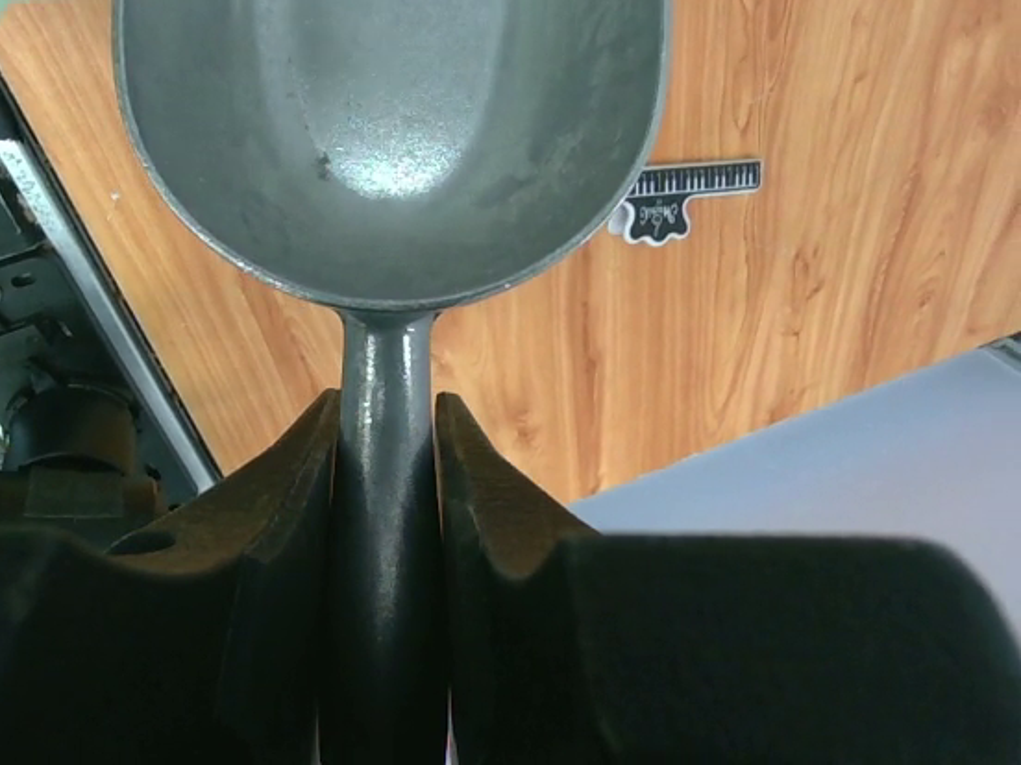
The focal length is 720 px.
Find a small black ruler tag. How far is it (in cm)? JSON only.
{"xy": [677, 207], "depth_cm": 42.3}
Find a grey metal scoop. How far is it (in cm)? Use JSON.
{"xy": [393, 65], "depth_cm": 13.7}
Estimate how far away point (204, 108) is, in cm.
11.7
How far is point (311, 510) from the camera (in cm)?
8.9
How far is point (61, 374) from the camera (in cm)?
37.5
